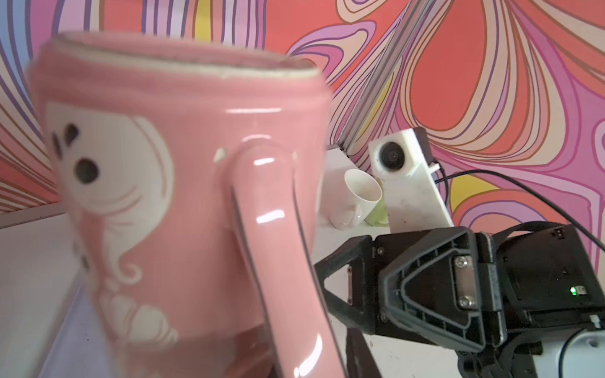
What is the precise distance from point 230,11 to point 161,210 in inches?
16.87

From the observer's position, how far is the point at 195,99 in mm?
55

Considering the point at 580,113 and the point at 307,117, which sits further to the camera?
the point at 580,113

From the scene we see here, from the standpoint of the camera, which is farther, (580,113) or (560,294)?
(580,113)

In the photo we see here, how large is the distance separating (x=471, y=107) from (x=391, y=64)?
21.8 cm

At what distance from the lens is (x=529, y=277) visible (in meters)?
0.20

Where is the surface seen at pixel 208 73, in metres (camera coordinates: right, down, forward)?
(-0.018, -0.021, 0.055)

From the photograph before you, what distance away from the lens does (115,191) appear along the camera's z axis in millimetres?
63

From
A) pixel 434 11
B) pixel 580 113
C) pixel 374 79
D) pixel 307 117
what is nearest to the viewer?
pixel 307 117

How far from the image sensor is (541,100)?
497 millimetres

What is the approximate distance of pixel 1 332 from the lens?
0.30 metres

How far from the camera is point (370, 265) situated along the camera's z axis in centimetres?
20.8

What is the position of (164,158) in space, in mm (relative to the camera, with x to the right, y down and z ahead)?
(-28, -6, 59)

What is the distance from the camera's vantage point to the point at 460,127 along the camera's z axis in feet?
2.01

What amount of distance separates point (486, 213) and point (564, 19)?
365mm

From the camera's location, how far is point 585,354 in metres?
0.20

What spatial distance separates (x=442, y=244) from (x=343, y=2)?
1.671 feet
